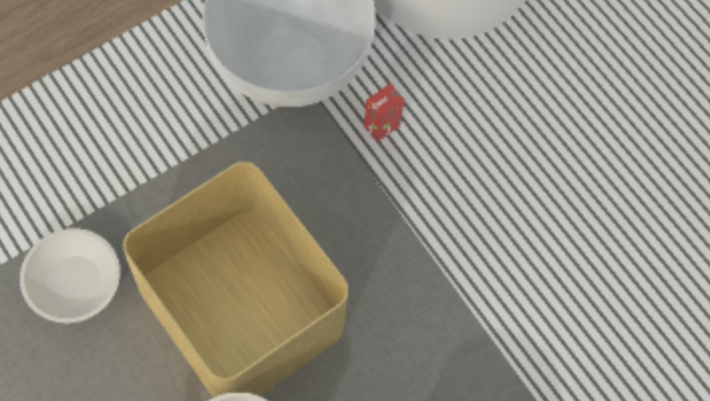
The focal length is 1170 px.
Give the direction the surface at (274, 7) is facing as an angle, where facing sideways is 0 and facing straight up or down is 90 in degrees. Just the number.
49
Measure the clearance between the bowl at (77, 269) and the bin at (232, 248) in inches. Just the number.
0.5
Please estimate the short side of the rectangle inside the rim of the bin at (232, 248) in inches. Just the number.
4.7
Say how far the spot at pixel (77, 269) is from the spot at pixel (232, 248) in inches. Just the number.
5.1
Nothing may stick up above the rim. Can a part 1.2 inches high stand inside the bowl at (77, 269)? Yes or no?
No
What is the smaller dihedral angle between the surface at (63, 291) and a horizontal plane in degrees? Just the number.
1
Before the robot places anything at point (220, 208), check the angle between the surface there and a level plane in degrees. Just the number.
90
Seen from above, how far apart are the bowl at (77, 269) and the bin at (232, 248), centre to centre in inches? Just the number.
5.5
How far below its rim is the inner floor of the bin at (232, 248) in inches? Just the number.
3.7
